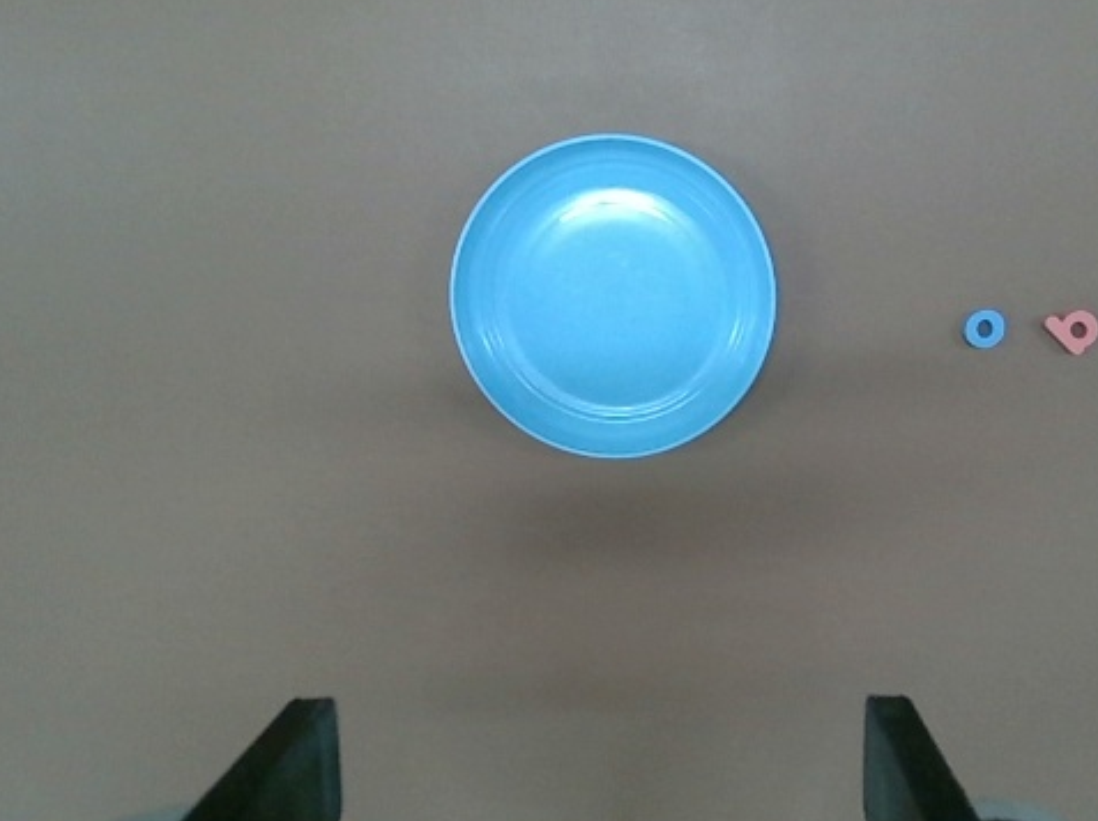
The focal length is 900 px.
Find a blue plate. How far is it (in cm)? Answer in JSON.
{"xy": [611, 281], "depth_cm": 55.7}
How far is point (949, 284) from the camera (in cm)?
56.1
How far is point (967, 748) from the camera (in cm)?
62.4
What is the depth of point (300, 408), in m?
0.580
